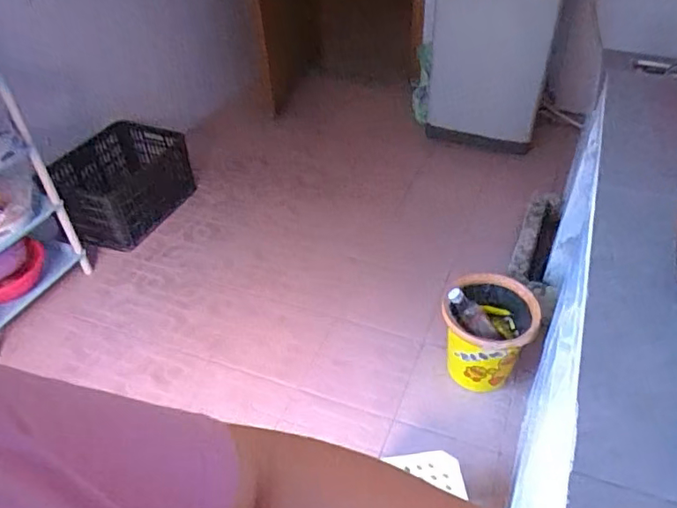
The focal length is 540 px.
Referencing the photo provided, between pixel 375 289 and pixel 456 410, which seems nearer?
pixel 456 410

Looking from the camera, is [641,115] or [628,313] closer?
[628,313]

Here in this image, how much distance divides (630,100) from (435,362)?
935mm

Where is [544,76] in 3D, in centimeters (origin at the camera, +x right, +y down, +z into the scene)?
(90.2, -77.8, 230.4)

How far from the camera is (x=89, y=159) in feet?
6.316

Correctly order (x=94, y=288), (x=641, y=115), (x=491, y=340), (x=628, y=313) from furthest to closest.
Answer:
(x=94, y=288) → (x=641, y=115) → (x=491, y=340) → (x=628, y=313)

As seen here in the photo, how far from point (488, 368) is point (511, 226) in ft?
2.033

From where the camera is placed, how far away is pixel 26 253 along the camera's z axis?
1638 mm

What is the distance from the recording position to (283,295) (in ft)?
5.785

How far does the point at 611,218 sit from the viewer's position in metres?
0.855

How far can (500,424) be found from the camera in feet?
4.604

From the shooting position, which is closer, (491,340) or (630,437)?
(630,437)

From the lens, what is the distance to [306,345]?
1599 millimetres

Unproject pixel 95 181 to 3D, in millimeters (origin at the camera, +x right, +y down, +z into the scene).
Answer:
(-827, -249, 1924)

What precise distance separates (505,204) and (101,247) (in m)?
1.400

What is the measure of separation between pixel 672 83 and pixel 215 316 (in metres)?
1.482

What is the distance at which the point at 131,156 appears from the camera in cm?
196.0

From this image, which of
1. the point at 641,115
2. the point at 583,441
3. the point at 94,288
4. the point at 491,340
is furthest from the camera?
the point at 94,288

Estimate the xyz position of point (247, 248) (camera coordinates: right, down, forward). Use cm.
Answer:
(-31.6, -2.0, 192.4)

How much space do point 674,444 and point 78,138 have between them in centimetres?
193.1

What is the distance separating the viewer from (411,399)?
1.480 meters

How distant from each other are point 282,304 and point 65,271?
675 millimetres

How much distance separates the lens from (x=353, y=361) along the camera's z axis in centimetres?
155.9
